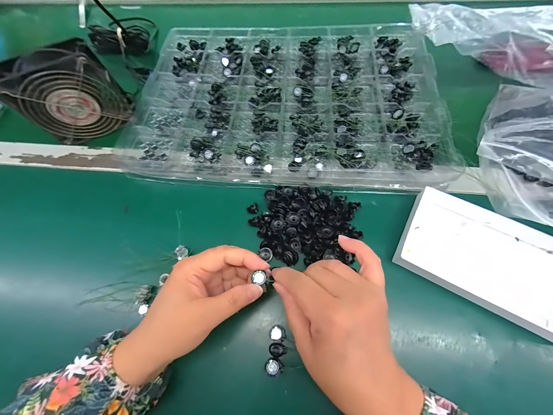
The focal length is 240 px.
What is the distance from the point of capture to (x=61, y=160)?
38.0cm

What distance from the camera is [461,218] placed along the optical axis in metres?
0.30

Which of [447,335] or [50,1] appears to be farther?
[50,1]

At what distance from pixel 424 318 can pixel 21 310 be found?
27.59 inches

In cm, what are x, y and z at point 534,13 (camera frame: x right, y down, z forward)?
(47.7, -35.8, 44.7)

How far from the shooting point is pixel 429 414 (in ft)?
0.56

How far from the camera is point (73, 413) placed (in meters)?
0.18

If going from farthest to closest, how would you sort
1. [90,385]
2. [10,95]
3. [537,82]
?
[537,82] > [10,95] > [90,385]

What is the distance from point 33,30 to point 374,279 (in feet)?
3.24

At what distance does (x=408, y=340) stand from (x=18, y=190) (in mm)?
632

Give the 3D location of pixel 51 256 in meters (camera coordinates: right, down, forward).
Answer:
(-0.467, 0.102, 0.502)

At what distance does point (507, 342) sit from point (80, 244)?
73.2 centimetres

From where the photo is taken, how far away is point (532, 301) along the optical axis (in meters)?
0.26

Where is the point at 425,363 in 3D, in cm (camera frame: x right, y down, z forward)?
(15.0, 15.7, 24.3)

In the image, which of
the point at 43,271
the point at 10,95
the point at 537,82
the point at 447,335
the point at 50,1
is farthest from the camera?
the point at 50,1

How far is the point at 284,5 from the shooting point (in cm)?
52.7

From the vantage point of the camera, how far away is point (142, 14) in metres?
0.54

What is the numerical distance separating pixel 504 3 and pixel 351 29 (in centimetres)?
34.6

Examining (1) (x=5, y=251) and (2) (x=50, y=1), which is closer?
(1) (x=5, y=251)

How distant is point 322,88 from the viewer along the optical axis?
15.39 inches

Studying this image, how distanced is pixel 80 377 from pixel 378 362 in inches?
8.91

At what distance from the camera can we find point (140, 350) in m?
0.19
